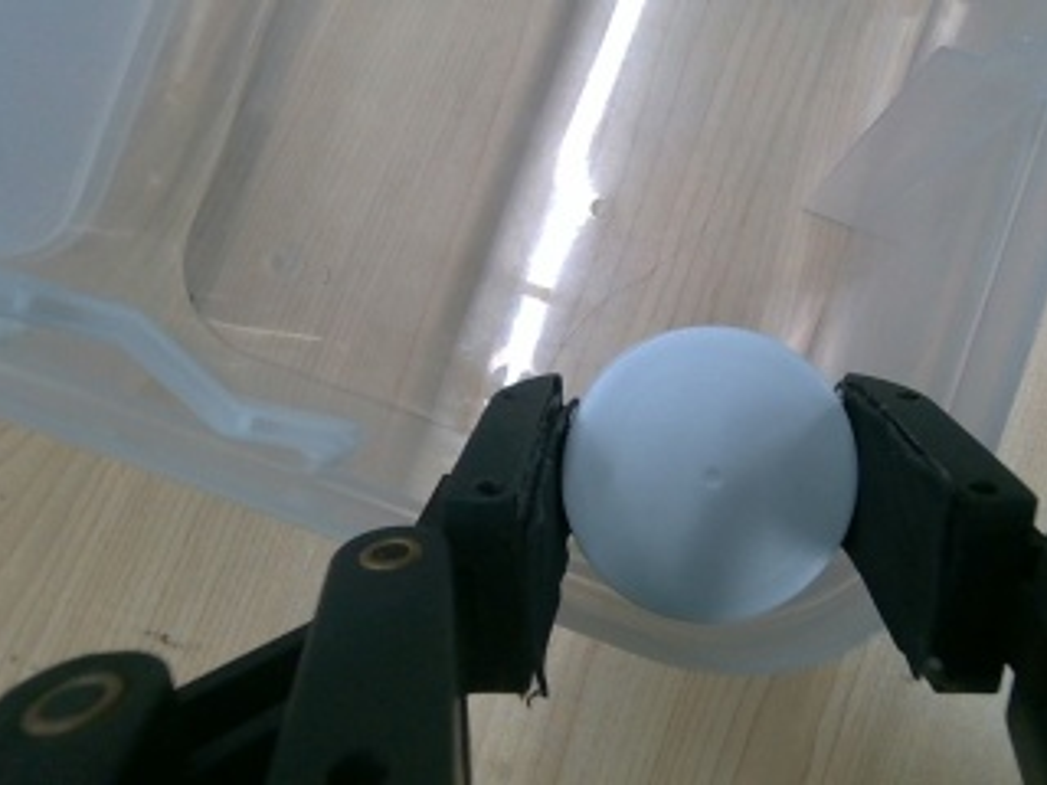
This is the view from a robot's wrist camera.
(1) Please work out how wide the white ball is. Report lengths in cm.
Solution: 3.7
(2) Estimate the camera's range to the white ball. Report lengths in cm.
Solution: 8.8
